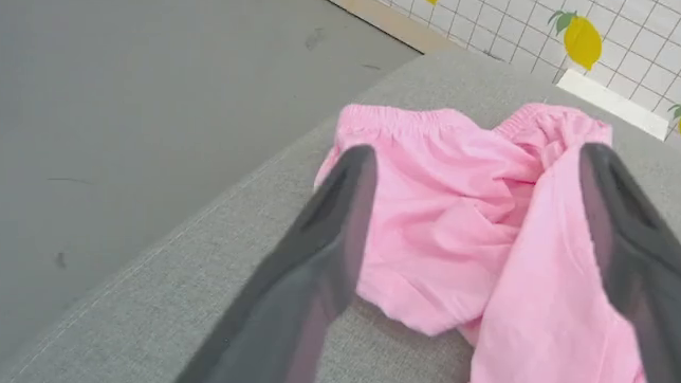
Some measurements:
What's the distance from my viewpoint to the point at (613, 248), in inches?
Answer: It's roughly 3.5 in from the lens.
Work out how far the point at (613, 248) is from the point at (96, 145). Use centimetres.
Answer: approx 87.3 cm
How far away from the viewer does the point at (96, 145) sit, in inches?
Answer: Roughly 33.8 in from the viewpoint.
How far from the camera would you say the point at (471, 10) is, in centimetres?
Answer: The camera is 100.4 cm from the point at (471, 10).
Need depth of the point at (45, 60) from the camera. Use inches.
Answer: Maybe 37.8 in.
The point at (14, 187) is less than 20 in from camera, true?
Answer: No.
